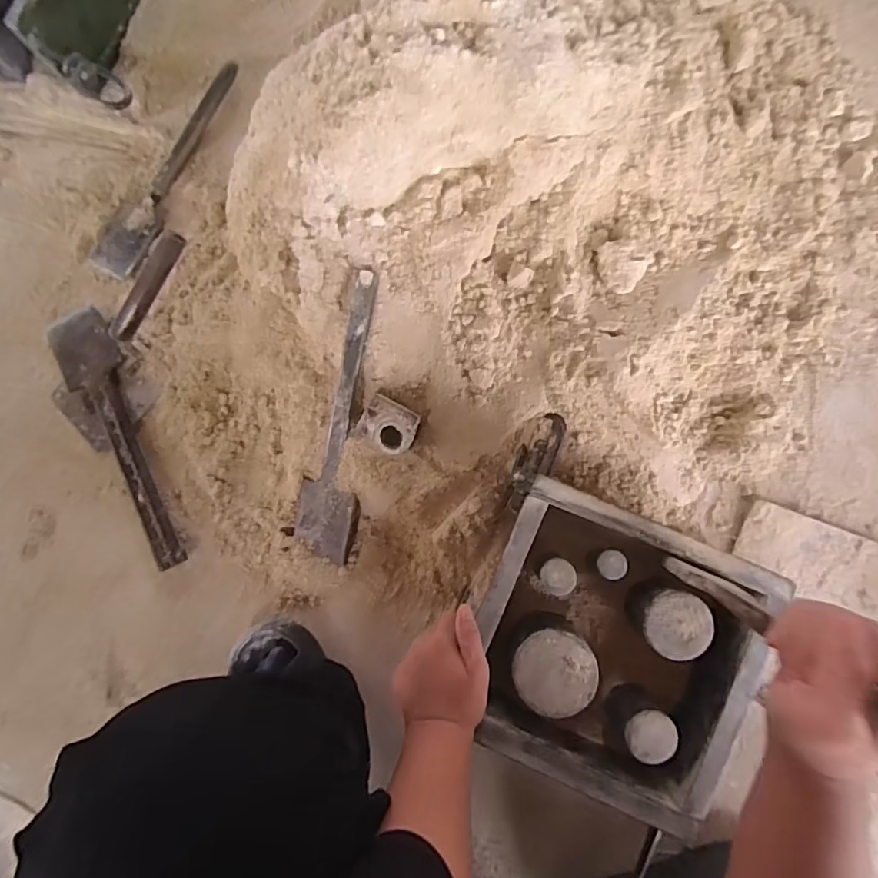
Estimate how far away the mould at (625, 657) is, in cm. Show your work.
Edge pixels: (481, 601), (748, 712)
Real size ≈ 27.3 cm
Size in the image = √((748 - 481)² + (712 - 601)²) = 289 px
Focal length ≈ 510 px
Depth = focal length × real size / size in the image = 510 × 27.3 / 289 = 48.2 cm
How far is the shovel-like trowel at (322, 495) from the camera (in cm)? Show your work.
Edge pixels: (365, 269), (321, 557)
Real size ≈ 31.5 cm
Size in the image = √((365 - 321)² + (557 - 269)²) = 291 px
Depth = focal length × real size / size in the image = 510 × 31.5 / 291 = 55.2 cm
